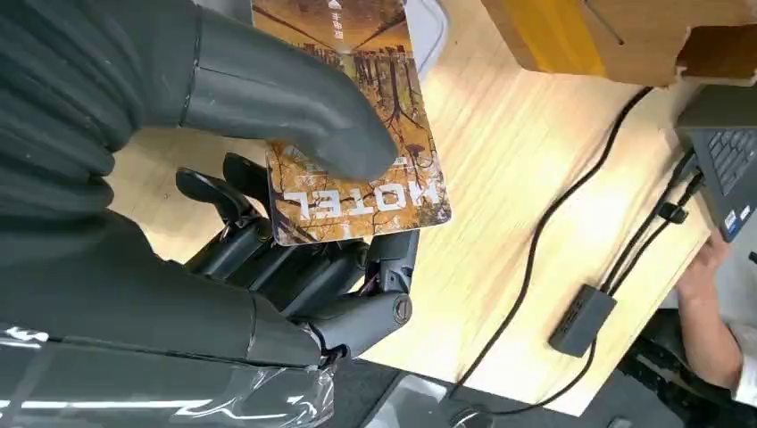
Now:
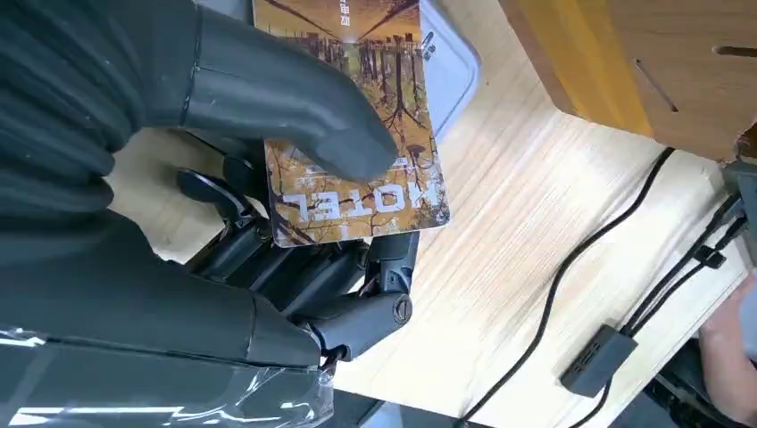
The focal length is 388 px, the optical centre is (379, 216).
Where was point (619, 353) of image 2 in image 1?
[601, 312]
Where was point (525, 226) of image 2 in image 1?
[501, 184]
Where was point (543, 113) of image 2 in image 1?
[509, 72]
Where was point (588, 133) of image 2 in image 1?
[552, 90]
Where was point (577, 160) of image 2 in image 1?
[543, 119]
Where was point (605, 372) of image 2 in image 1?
[590, 331]
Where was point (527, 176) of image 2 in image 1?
[499, 133]
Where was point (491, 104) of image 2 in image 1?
[460, 63]
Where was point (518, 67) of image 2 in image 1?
[482, 27]
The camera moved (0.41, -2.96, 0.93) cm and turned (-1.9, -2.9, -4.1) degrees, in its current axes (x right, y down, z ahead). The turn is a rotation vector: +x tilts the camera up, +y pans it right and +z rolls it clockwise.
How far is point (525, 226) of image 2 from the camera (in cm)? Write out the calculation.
Match in image 1: (501, 184)
Lens distortion: small
Without the rotation = (501, 184) rotated by (1.9, 2.9, 4.1) degrees = (526, 180)
Parallax in y = 180 - 226 = -46 px
Pixels from centre = 180 - 216 = -36 px
Depth = (focal length * move down - pixels from centre * move ahead) / parallax = (388 * (-2.96) - (-36) * 0.93) / (-46) = (-1148.48 - (-33.48)) / (-46) = -1115 / (-46) = 24.2 cm
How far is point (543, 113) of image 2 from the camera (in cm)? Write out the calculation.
Match in image 1: (509, 72)
Lens distortion: small
Without the rotation = (509, 72) rotated by (1.9, 2.9, 4.1) degrees = (544, 65)
Parallax in y = 65 - 113 = -48 px
Pixels from centre = 65 - 216 = -151 px
Depth = (focal length * move down - pixels from centre * move ahead) / parallax = (388 * (-2.96) - (-151) * 0.93) / (-48) = (-1148.48 - (-140.43)) / (-48) = -1008.05 / (-48) = 21.0 cm
